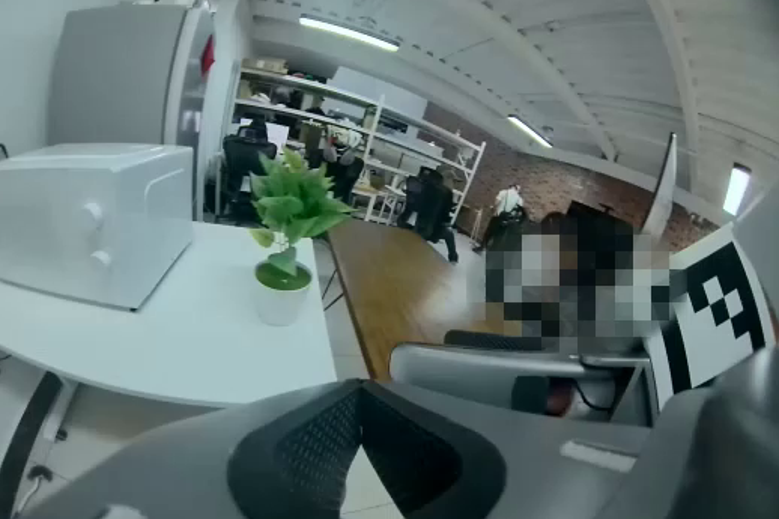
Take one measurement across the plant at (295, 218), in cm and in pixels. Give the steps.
Real size ≈ 13.2 cm
Endpoints: (260, 218), (345, 218)
Size in pixels = 345 - 260 = 85 px
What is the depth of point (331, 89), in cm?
262.4
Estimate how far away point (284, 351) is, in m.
0.370
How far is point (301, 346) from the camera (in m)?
0.390
